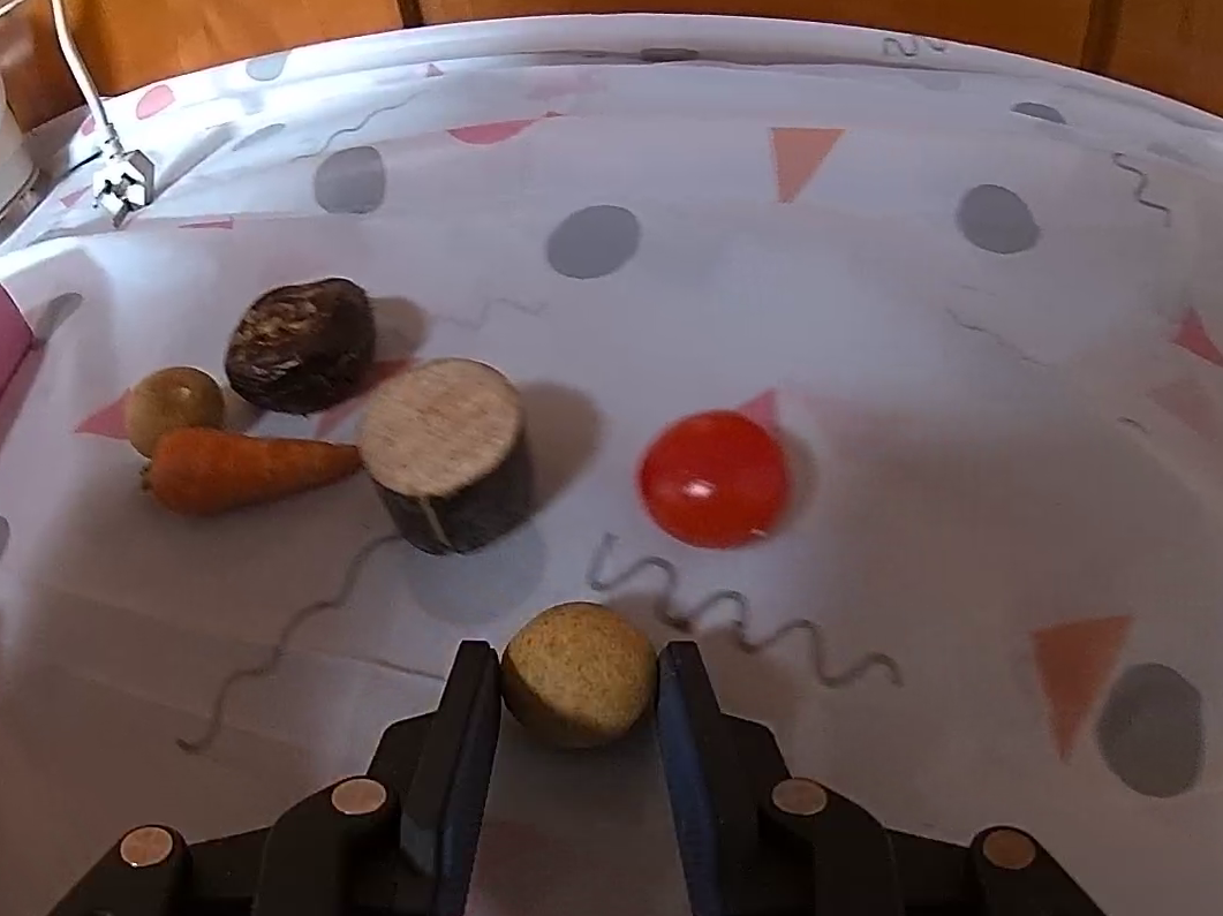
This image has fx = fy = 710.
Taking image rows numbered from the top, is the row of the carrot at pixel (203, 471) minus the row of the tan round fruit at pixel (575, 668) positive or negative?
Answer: negative
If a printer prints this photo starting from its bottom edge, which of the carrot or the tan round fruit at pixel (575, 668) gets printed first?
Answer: the tan round fruit
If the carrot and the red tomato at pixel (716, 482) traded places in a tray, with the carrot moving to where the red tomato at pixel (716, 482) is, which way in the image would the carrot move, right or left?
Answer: right
